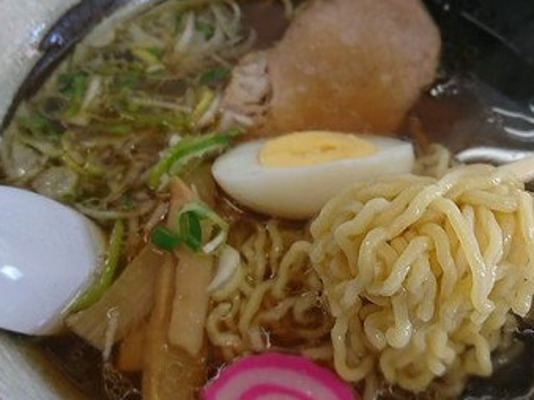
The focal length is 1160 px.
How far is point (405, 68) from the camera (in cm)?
36.8
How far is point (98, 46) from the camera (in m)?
0.361
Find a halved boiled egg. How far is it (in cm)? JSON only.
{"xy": [306, 169], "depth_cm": 32.7}
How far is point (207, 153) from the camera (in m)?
0.340
